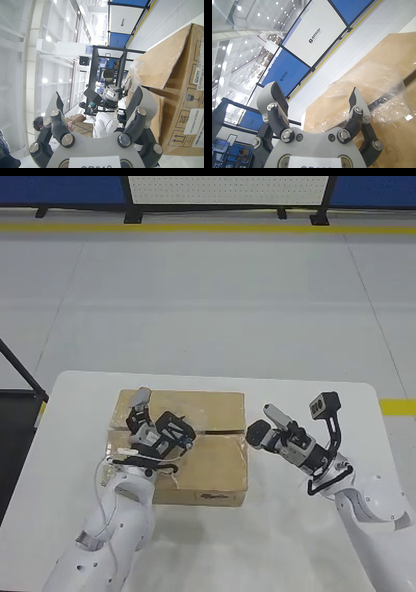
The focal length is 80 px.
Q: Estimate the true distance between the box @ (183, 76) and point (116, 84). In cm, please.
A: 97.0
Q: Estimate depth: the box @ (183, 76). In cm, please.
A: 11.7
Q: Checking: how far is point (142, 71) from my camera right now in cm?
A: 24.8
